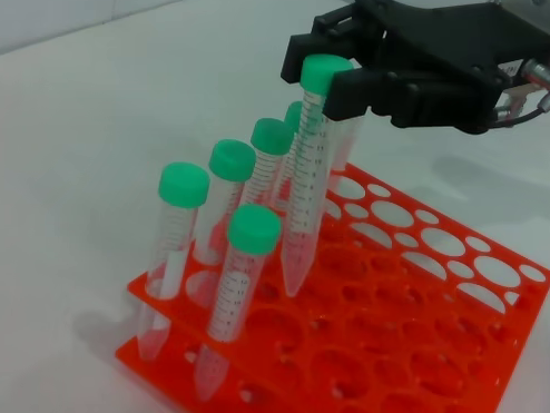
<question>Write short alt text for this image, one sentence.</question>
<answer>A robot gripper holds a capped plastic tube over a rack of similar tubes.</answer>
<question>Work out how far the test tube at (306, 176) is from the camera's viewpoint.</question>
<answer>About 32 cm</answer>
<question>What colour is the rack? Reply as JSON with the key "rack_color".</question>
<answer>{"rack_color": "red"}</answer>
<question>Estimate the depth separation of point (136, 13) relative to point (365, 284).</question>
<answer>About 34 cm</answer>
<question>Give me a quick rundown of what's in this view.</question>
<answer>A black gripper is holding a clear, capped conical tube above a two-tier perforated rack. Several similar tubes are standing in the rack, which sits on a plain pale surface.</answer>
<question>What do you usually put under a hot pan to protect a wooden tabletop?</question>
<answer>A trivet or heatproof mat</answer>
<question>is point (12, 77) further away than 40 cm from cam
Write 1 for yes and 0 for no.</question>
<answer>1</answer>
